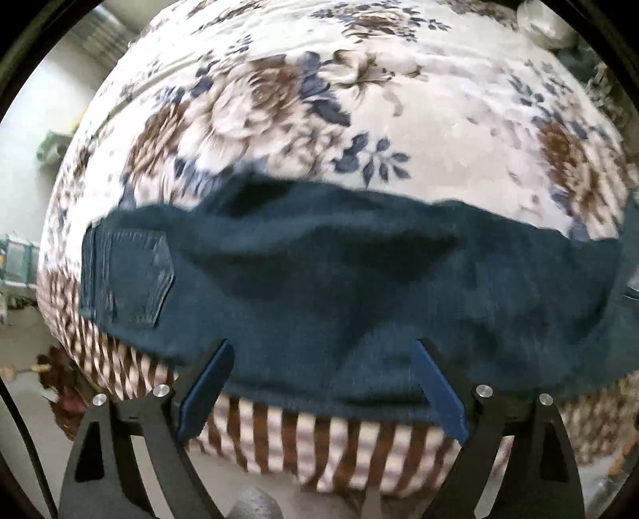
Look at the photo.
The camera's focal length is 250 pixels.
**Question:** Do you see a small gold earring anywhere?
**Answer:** Nope.

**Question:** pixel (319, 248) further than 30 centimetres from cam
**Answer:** Nope.

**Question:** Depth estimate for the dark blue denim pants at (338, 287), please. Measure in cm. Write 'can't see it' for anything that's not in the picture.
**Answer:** About 18.5 centimetres.

